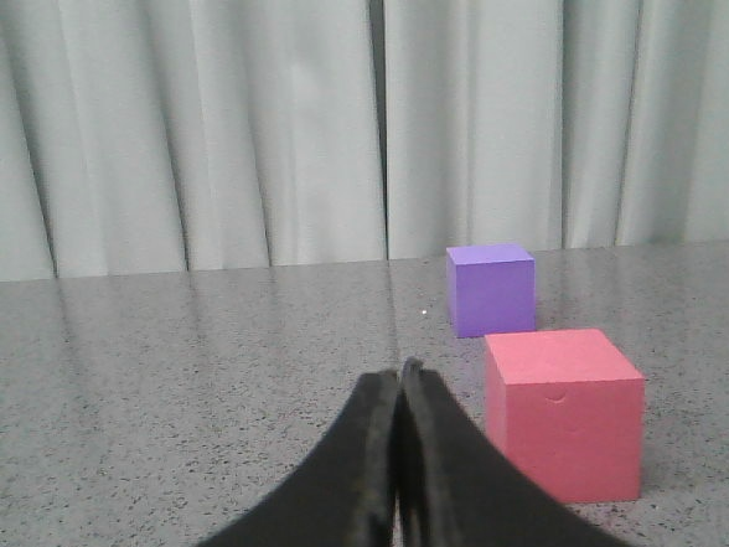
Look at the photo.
**In a camera coordinate system whose z axis points into the scene, would the purple cube near x=492, y=288 sit at a lower z than the pinkish-red cube near x=565, y=412?
[A] yes
[B] no**
B

**To grab the purple cube near x=492, y=288, should the gripper move toward the left or right side of the image?
[A] left
[B] right**
B

**In a depth visualization where nearer surfaces are drawn brighter, which would appear darker, the pinkish-red cube near x=565, y=412 or the purple cube near x=492, y=288?
[A] the purple cube
[B] the pinkish-red cube**
A

